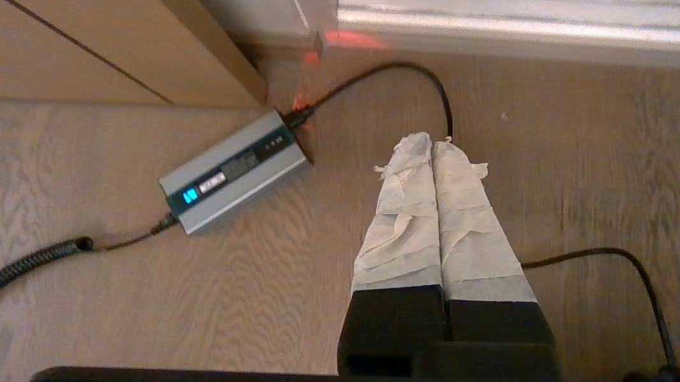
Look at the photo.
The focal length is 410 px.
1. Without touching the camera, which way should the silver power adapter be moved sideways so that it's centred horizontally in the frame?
right
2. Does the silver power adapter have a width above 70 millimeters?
Yes
